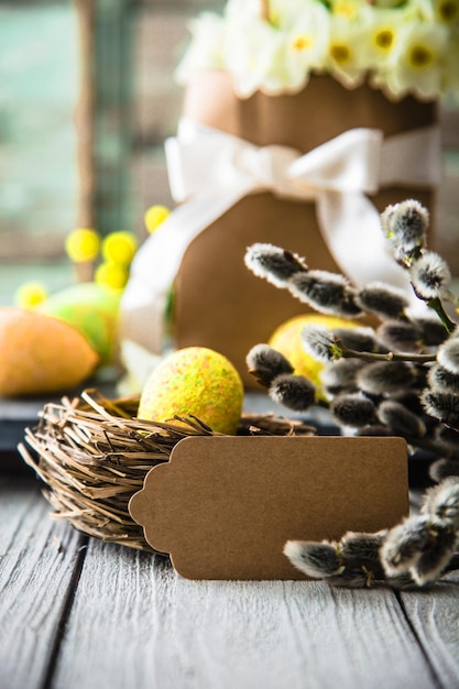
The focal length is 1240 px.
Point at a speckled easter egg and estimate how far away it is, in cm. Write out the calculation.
Position in the image: (194, 390)
Edge pixels: (144, 385), (242, 393)
Apparent size = √((242 − 144)² + (393 − 385)²) = 98 px
Actual size ≈ 3.4 cm
Depth = focal length × actual size ÷ apparent size = 1240 × 3.4 ÷ 98 = 43.0 cm
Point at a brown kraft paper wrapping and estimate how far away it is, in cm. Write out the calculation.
Position in the image: (268, 216)
Edge pixels: (199, 343), (336, 81)
Apparent size = √((336 − 199)² + (343 − 81)²) = 296 px
Actual size ≈ 13.0 cm
Depth = focal length × actual size ÷ apparent size = 1240 × 13.0 ÷ 296 = 54.5 cm
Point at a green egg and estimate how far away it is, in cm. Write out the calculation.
Position in the image: (89, 314)
Edge pixels: (62, 290), (117, 342)
Apparent size = √((117 − 62)² + (342 − 290)²) = 76 px
Actual size ≈ 3.5 cm
Depth = focal length × actual size ÷ apparent size = 1240 × 3.5 ÷ 76 = 57.1 cm
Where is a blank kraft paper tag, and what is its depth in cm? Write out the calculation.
Position in the image: (268, 500)
Edge pixels: (135, 520), (406, 476)
Apparent size = √((406 − 135)² + (520 − 476)²) = 275 px
Actual size ≈ 9.1 cm
Depth = focal length × actual size ÷ apparent size = 1240 × 9.1 ÷ 275 = 41.0 cm
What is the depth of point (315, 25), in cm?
51.4
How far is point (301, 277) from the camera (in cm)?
43.5
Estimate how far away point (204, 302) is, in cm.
54.6
